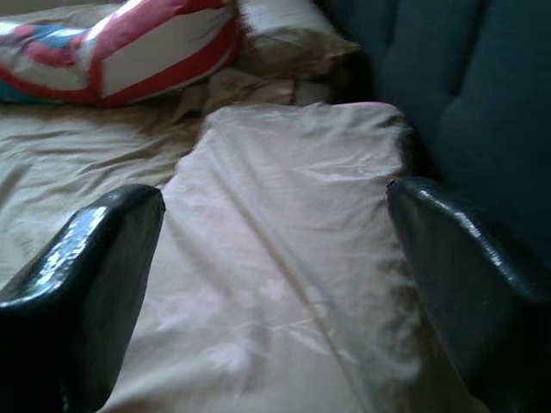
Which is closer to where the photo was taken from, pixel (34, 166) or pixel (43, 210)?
It looks like pixel (43, 210) is nearer.

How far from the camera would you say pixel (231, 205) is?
I'd estimate 43.3 centimeters.

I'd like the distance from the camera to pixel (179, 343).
Around 28.6 centimeters.

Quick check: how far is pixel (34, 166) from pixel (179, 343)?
My estimate is 64.8 centimeters.

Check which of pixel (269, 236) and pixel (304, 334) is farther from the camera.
pixel (269, 236)

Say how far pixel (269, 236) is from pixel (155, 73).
approx 57.2 centimeters

